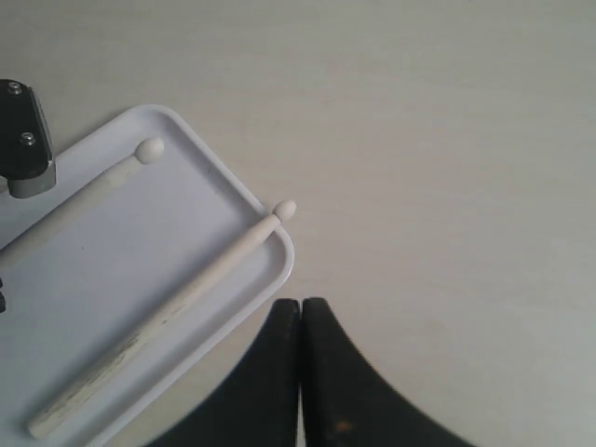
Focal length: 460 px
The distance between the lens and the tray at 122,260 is 345 mm.
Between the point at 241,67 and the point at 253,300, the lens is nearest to the point at 253,300.
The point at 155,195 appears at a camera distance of 366 mm.
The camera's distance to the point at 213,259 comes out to 348 mm.
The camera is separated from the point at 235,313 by 331 mm.
